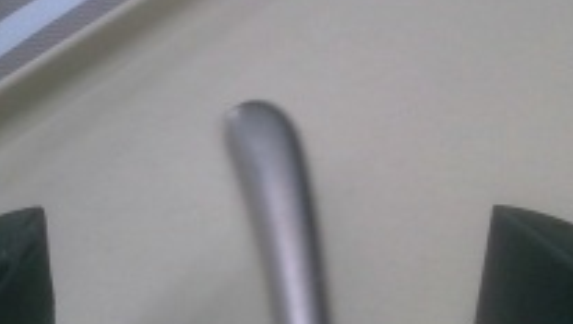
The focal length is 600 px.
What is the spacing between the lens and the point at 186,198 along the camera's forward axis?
151 millimetres

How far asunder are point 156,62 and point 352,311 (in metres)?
0.087

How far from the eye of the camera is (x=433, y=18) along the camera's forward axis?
0.662 ft

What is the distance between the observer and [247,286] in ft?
0.467

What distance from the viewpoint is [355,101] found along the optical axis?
0.583 ft

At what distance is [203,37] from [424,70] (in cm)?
6.7

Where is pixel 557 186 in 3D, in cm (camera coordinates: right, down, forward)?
(7.4, 0.7, 17.6)

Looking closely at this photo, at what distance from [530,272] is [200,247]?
0.079m

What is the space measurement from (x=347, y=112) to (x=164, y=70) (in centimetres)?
5.3

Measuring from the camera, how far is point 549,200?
0.173 meters

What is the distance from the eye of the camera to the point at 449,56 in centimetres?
19.4

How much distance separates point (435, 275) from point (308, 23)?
0.085 metres

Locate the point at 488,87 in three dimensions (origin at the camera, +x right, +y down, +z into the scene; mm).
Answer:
(59, -22, 191)

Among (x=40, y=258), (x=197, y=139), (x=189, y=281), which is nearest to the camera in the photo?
(x=40, y=258)

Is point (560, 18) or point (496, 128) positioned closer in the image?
point (496, 128)

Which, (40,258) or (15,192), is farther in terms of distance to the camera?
(15,192)

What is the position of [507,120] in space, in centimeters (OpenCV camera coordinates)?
(6.3, -1.2, 18.5)

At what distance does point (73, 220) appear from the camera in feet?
0.466

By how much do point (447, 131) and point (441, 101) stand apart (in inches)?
0.42

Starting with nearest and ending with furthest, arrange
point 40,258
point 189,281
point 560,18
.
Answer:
point 40,258 < point 189,281 < point 560,18

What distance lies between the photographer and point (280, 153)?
0.163 meters

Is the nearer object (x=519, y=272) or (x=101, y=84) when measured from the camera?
(x=519, y=272)

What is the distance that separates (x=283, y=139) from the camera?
0.166 metres
